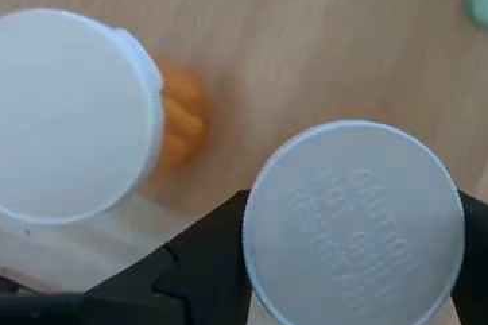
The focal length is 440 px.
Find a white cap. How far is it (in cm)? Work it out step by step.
Location: (353, 235)
Opposite edges: (243, 235), (464, 235)
Apparent size = 464 − 243 = 221 px
Real size ≈ 4.4 cm
Distance = focal length × real size / apparent size = 440 × 4.4 / 221 = 8.8 cm
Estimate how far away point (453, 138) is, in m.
0.157
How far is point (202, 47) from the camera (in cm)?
15.5
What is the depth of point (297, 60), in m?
0.155
